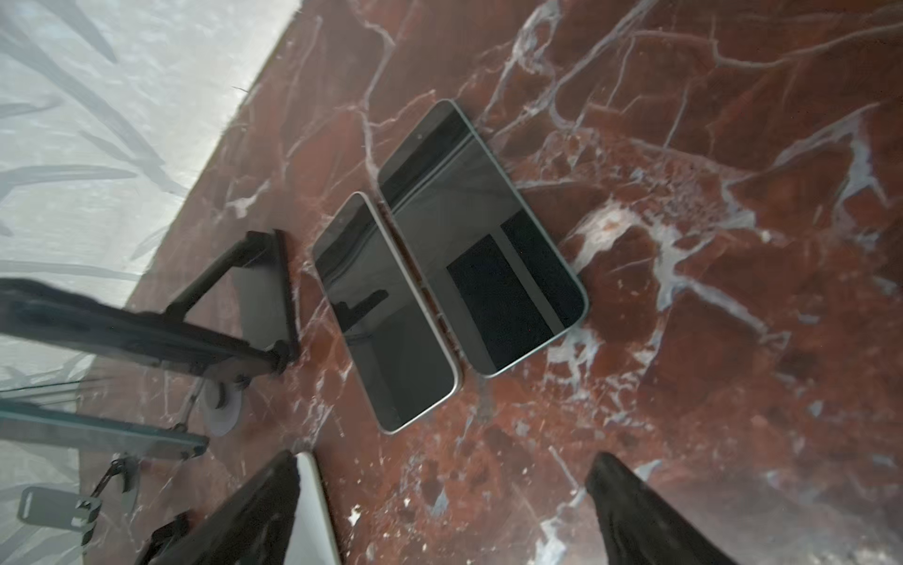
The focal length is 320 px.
how far r the fingers from the black phone at (400, 351) 0.112m
